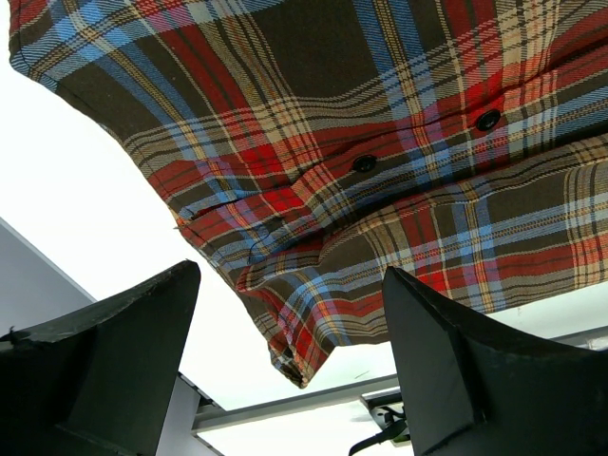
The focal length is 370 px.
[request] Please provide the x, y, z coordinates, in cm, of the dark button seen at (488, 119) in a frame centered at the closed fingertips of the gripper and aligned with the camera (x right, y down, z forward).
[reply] [9.9, -7.3, 3.8]
